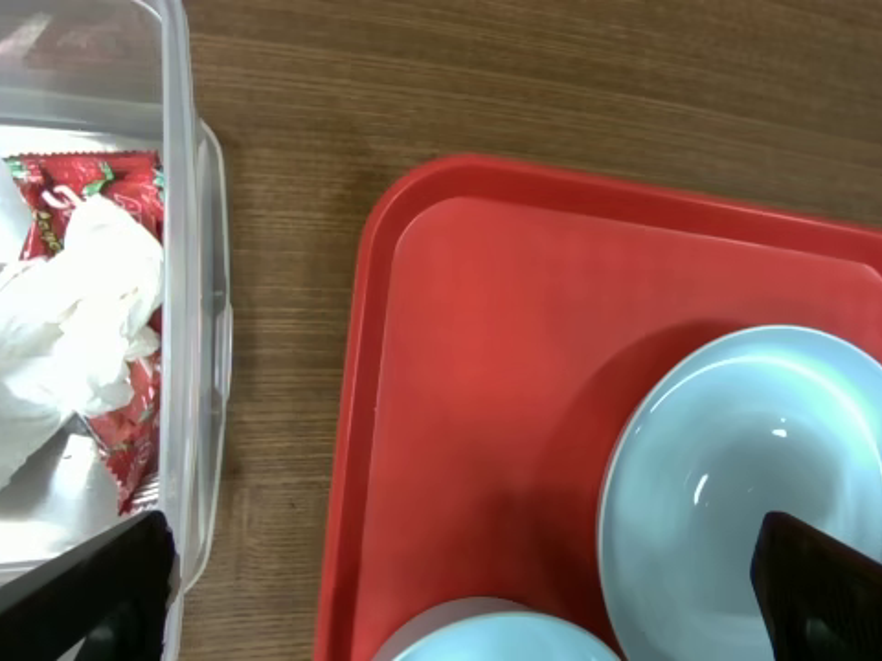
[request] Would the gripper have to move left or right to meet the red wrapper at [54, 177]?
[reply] left
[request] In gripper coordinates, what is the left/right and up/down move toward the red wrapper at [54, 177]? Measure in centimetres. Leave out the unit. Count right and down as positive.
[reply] -14.6, -3.0
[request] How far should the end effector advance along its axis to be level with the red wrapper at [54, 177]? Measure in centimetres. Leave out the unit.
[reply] 14.0
